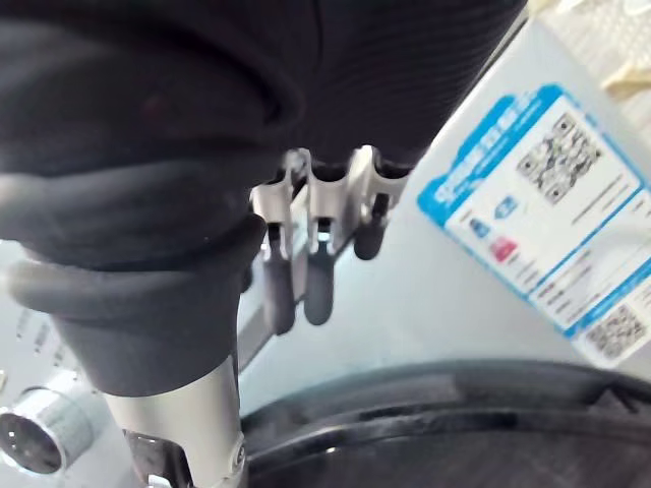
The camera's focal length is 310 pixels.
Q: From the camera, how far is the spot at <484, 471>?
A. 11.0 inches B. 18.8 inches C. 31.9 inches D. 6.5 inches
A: D
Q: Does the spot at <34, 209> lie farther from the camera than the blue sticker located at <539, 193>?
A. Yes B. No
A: B
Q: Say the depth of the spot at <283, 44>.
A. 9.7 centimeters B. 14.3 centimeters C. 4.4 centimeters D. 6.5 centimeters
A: C
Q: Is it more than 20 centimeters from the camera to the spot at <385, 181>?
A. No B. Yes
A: A
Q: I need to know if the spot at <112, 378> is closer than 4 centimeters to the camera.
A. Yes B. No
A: B
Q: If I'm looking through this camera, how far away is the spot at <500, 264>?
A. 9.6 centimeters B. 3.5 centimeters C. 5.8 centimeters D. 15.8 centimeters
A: D
